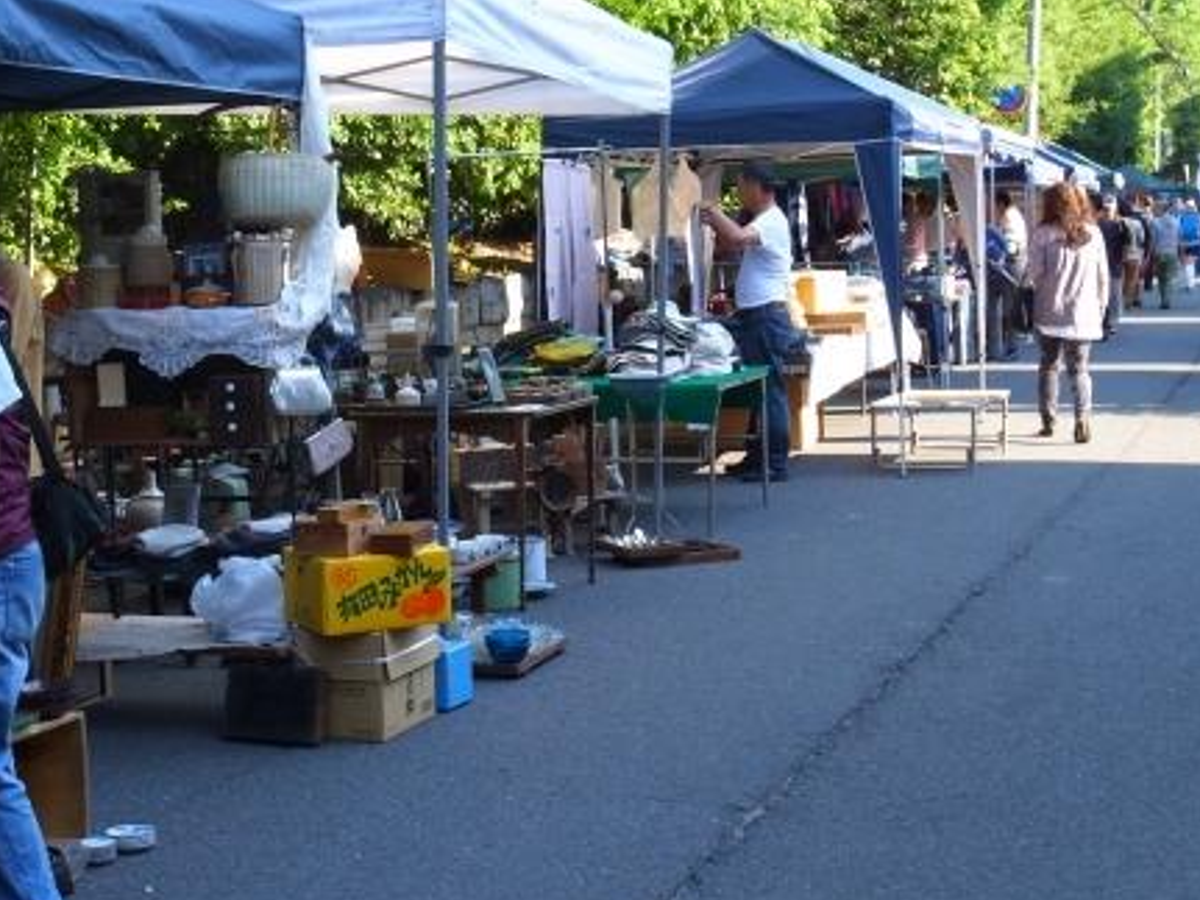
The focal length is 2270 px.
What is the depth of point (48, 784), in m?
6.06
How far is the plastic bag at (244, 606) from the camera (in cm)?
775.4
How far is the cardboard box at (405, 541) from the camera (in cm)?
752.7
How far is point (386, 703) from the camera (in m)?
7.47
